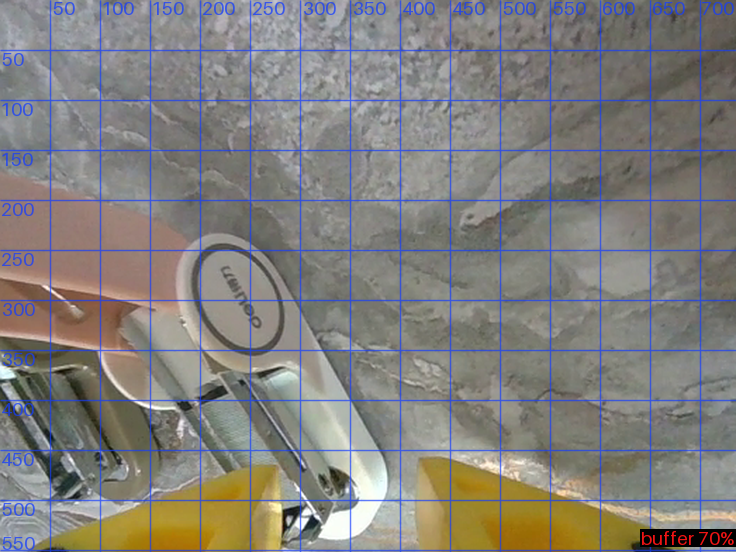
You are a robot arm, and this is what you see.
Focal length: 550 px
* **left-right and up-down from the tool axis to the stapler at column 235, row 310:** left: 1.9 cm; up: 2.7 cm
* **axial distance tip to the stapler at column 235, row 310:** 1.4 cm
